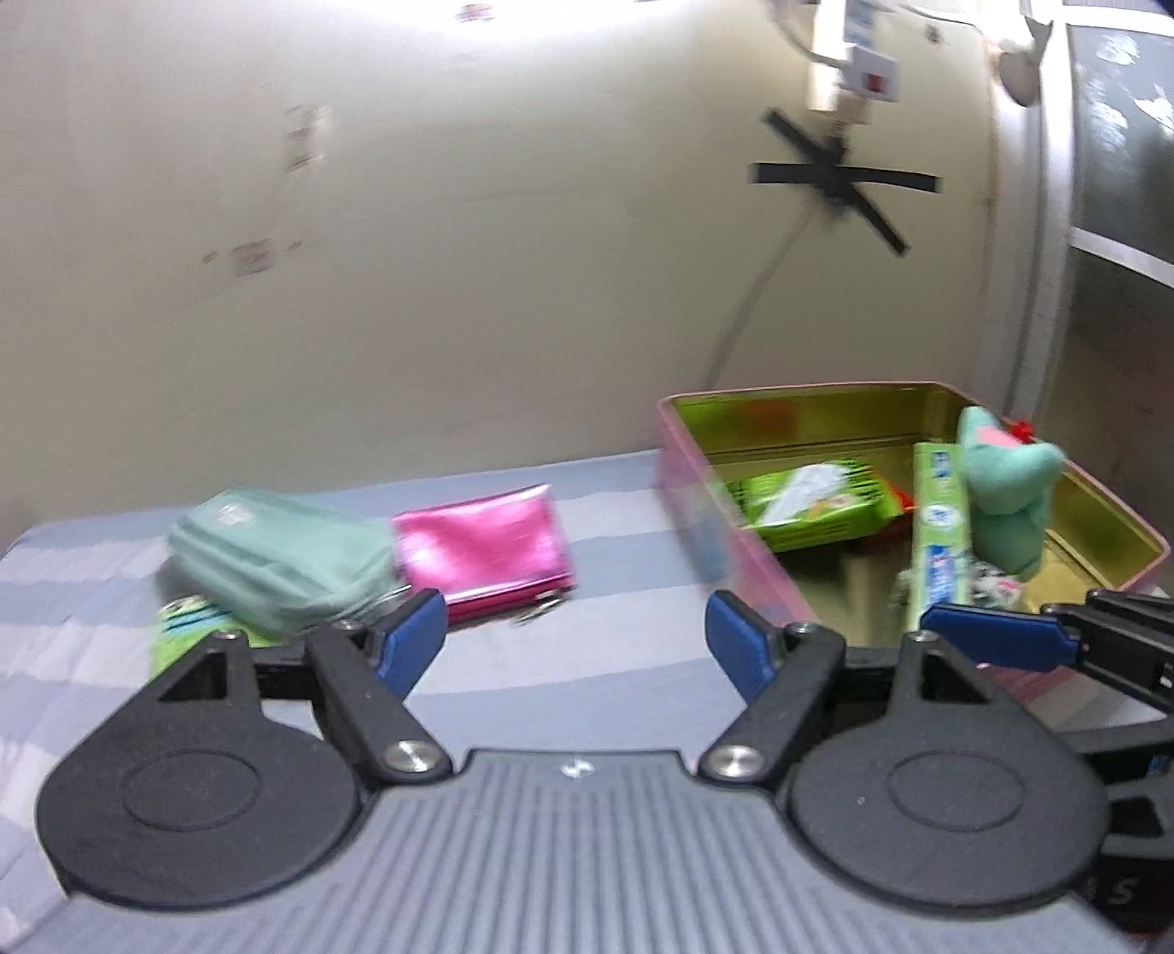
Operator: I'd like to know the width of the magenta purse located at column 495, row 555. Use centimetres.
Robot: I'd say 9.6 centimetres.
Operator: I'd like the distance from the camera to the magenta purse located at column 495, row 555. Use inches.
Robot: 12.1 inches from the camera.
